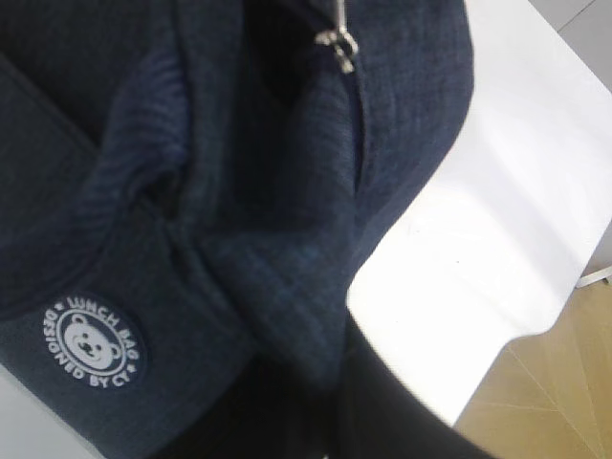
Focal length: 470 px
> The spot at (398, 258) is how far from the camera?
About 31.4 cm from the camera.
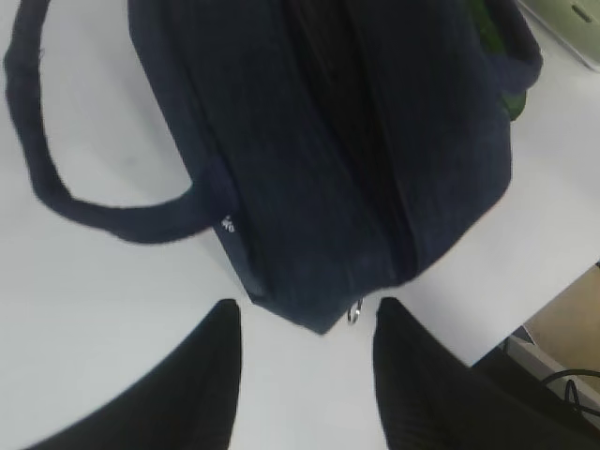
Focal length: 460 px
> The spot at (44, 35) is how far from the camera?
About 32.7 cm from the camera.
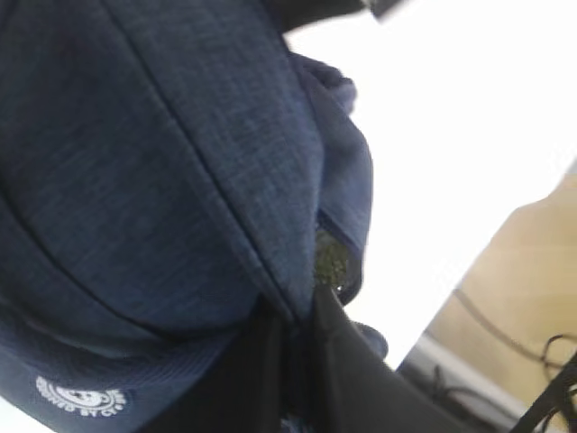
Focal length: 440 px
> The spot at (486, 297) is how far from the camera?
About 143.2 cm from the camera.
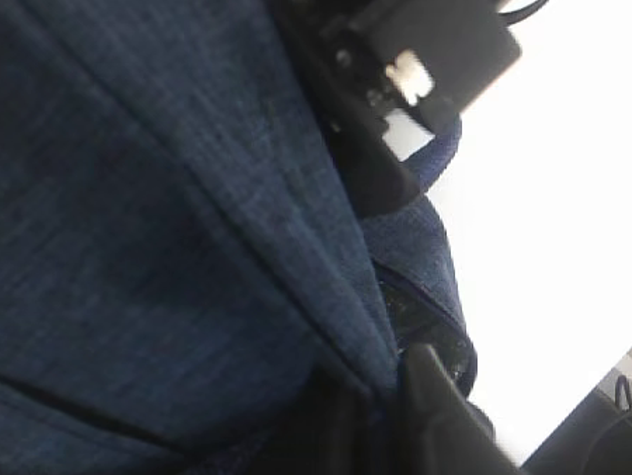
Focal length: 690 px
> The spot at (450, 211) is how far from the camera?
About 33.4 cm from the camera.
